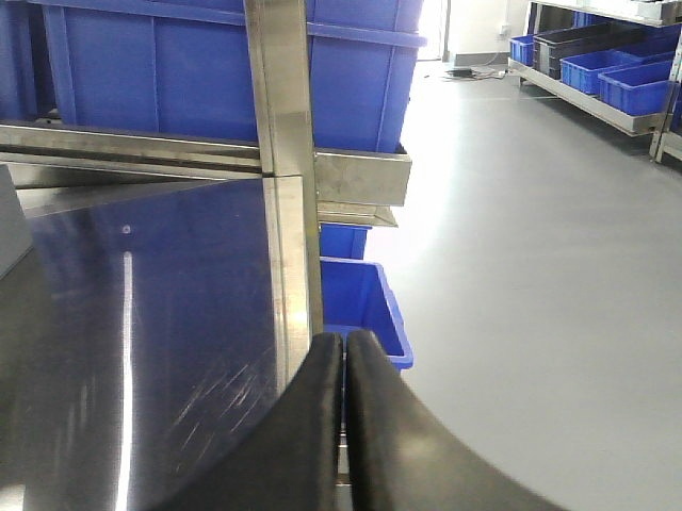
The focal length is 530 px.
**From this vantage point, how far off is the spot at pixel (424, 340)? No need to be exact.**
1564mm

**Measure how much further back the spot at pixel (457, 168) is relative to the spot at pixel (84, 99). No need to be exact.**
2008mm

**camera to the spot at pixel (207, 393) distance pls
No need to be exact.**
325mm

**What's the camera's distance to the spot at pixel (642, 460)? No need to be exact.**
1193mm

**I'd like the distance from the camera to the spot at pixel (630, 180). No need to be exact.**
2514mm

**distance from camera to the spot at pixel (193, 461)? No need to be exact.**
281mm

